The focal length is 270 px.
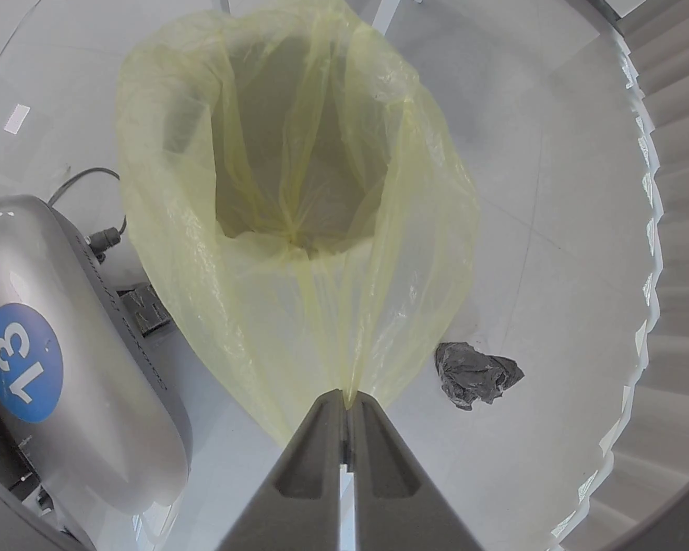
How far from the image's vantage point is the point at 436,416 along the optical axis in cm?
47.1

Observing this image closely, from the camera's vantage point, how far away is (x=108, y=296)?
204 millimetres

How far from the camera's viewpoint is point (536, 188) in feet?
1.719

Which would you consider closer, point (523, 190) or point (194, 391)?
point (194, 391)

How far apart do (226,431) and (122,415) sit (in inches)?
11.79

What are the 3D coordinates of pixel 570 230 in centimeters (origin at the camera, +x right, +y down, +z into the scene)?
(56.2, -10.2, 54.4)

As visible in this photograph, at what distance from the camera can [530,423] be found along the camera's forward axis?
0.514 m

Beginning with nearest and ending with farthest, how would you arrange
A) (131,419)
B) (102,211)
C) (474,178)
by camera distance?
1. (131,419)
2. (102,211)
3. (474,178)

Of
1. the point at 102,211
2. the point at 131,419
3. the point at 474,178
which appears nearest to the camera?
the point at 131,419

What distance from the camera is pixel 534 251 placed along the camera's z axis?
1.691ft

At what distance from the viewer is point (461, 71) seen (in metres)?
0.499

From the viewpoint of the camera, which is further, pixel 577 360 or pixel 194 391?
pixel 577 360

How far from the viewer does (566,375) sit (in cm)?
53.5

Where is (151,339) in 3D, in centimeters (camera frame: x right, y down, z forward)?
(-23.2, 8.0, 28.0)

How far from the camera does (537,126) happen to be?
0.539 metres

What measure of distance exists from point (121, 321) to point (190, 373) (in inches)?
8.85

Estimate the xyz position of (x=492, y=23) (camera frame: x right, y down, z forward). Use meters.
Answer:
(0.445, -0.733, 0.537)

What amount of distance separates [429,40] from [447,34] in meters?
0.075

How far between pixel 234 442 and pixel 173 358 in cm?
17.6

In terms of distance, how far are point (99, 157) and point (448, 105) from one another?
27.55 inches

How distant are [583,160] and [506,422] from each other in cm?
72.7

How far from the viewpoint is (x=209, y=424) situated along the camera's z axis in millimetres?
398

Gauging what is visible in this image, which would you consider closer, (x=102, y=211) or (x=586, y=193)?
(x=102, y=211)
